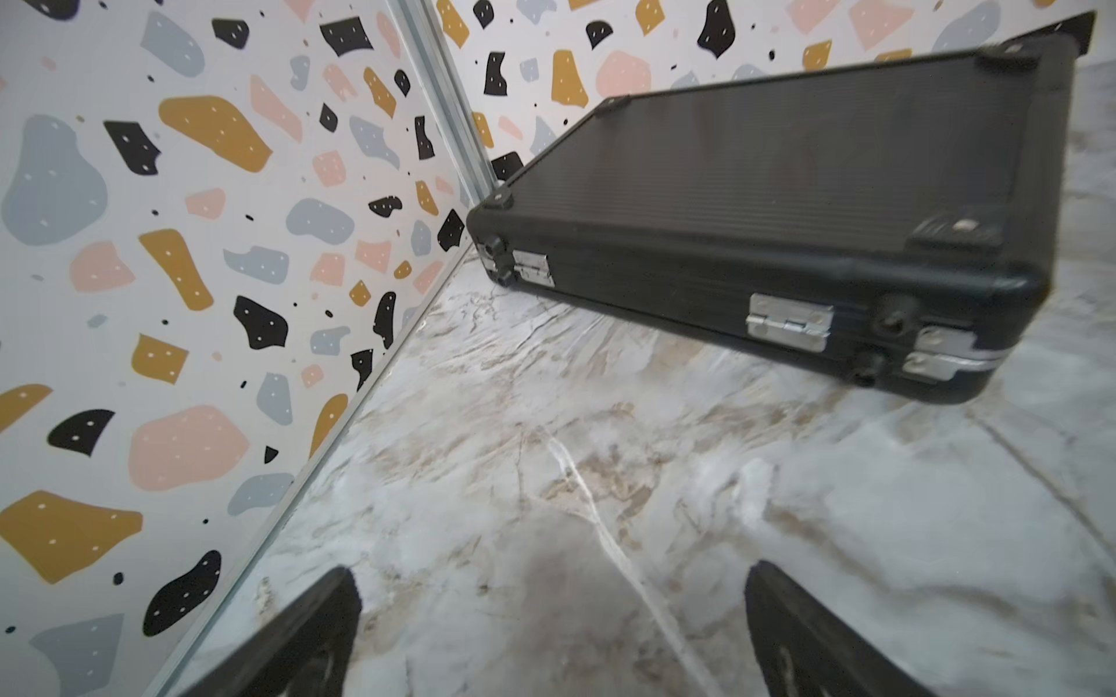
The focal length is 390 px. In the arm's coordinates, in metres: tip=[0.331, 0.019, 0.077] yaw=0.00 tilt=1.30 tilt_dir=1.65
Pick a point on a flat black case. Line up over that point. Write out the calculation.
Flat black case: at (785, 180)
Spot straight below the gripper: (605, 659)
Error right in the image ~ 0.120 m
Error up in the image ~ 0.168 m
Image right, in the arm's axes = (cos(yaw), sin(yaw)) = (cos(0.00), sin(0.00)) = (1.000, 0.000)
Image up, in the arm's axes = (-sin(yaw), cos(yaw)) = (0.000, 1.000)
Move = error right * image right + error up * image up = 0.120 * (1.000, 0.000) + 0.168 * (0.000, 1.000) = (0.120, 0.168) m
New position = tip + move = (0.331, 0.019) + (0.120, 0.168) = (0.451, 0.187) m
Length of the move = sqrt(0.120**2 + 0.168**2) = 0.206 m
Lined up already (within 0.02 m)? 0.206 >= 0.02, so no
